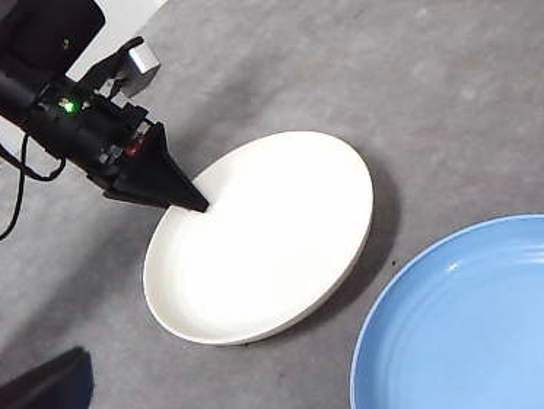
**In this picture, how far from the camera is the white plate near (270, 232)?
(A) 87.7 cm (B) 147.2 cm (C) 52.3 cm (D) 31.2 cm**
C

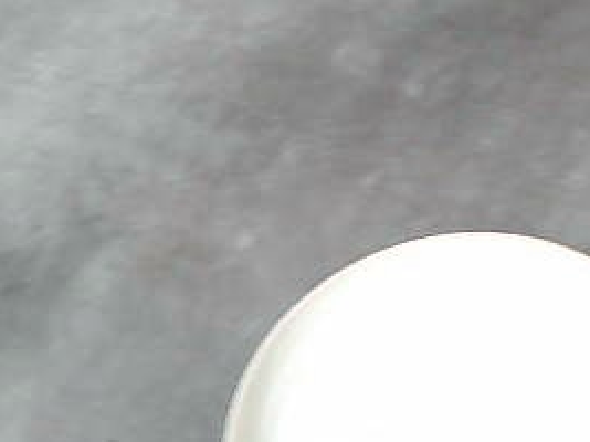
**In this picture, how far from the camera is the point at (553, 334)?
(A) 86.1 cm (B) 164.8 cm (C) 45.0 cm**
C

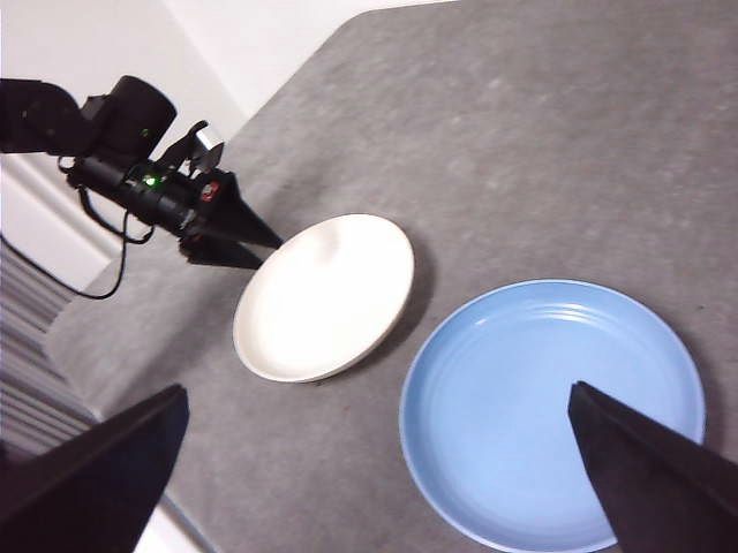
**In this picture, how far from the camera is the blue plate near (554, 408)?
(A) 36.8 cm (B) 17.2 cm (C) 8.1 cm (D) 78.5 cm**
A

